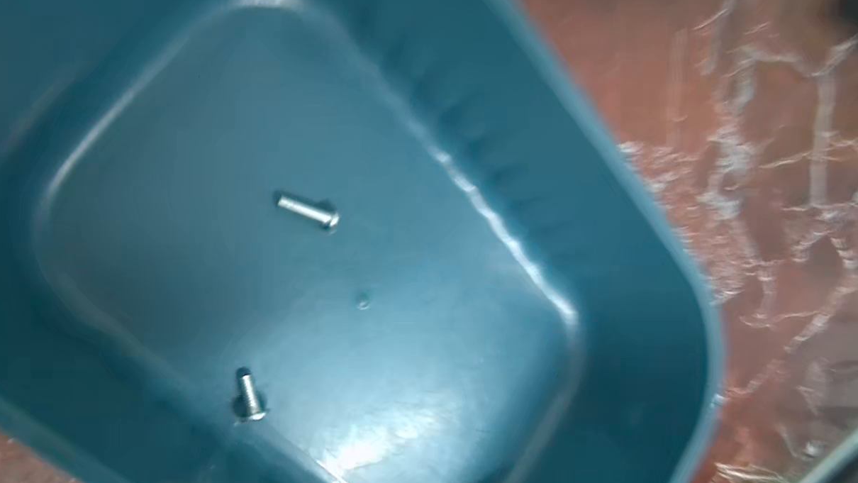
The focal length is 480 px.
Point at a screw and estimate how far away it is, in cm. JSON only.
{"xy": [325, 214], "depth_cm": 18.7}
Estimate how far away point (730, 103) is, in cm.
27.8
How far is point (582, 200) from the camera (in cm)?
17.8
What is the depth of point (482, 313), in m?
0.217
